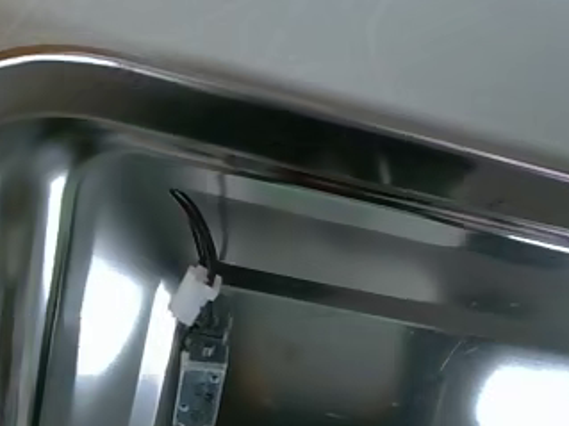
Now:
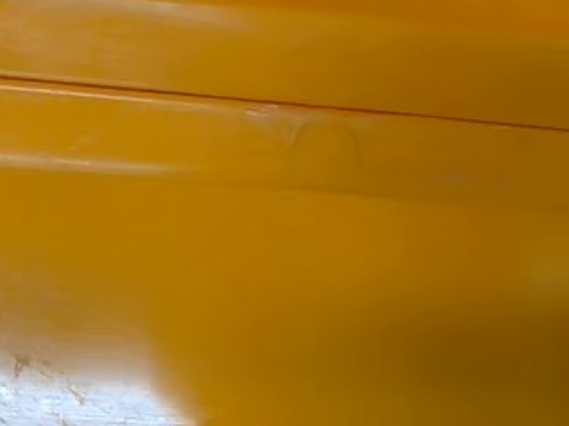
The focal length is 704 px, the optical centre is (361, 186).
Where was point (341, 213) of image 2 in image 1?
out of view
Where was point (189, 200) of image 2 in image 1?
out of view
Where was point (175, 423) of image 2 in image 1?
out of view
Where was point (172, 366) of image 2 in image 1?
out of view
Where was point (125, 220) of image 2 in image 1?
out of view
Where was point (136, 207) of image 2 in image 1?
out of view
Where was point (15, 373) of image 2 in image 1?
out of view
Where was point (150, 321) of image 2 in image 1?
out of view
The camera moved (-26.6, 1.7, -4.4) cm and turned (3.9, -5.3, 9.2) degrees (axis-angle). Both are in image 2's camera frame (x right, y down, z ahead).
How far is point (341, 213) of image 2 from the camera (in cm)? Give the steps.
Match in image 1: out of view, so can't triangulate
Estimated depth ~ 19.0 cm
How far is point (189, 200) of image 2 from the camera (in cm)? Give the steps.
Match in image 1: out of view, so can't triangulate
Estimated depth ~ 18.6 cm
